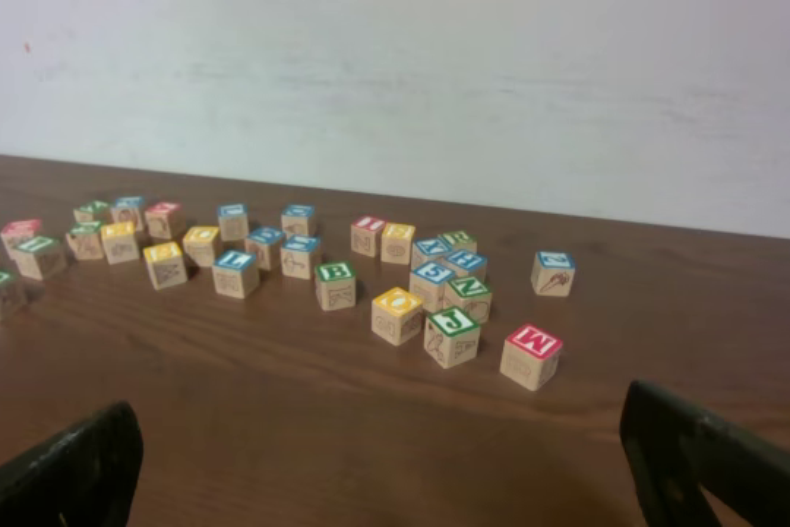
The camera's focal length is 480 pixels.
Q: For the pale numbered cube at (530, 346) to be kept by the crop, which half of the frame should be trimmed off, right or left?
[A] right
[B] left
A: B
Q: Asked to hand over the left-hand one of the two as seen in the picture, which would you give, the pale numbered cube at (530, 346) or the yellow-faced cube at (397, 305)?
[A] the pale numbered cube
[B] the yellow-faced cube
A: B
